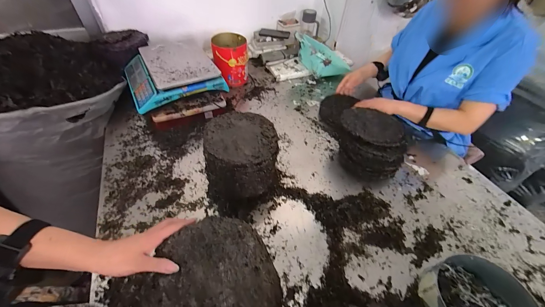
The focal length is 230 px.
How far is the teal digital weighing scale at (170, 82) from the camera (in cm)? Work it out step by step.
Opposite edges: (130, 92), (218, 68)
Physical size ≈ 36.1 cm
Size in the image = √((218 − 130)² + (92 − 68)²) = 91 px
Distance from the camera = focal length × physical size ÷ size in the image = 230 × 36.1 ÷ 91 = 91.2 cm
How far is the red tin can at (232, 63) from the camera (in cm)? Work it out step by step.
Opposite edges: (228, 32), (233, 87)
Physical size ≈ 26.4 cm
Size in the image = √((233 − 228)² + (87 − 32)²) = 55 px
Distance from the camera = focal length × physical size ÷ size in the image = 230 × 26.4 ÷ 55 = 110.4 cm
